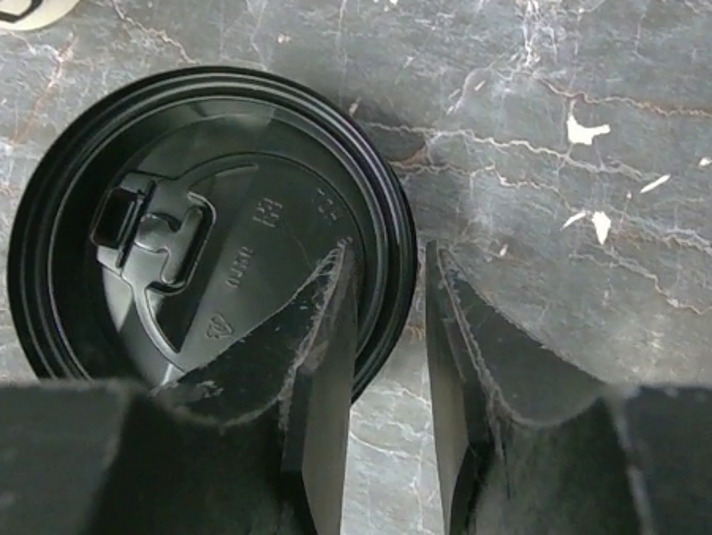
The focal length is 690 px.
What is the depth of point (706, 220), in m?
0.17
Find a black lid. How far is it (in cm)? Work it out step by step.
Location: (211, 179)
Edges: (16, 217), (415, 239)
Size in pixels = sqrt((415 - 16)^2 + (239 - 217)^2) = 400 px
True size ≈ 9.6 cm
Depth = focal length * true size / size in pixels = 690 * 9.6 / 400 = 16.6 cm
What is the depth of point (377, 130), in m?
0.20
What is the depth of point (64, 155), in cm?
16.3
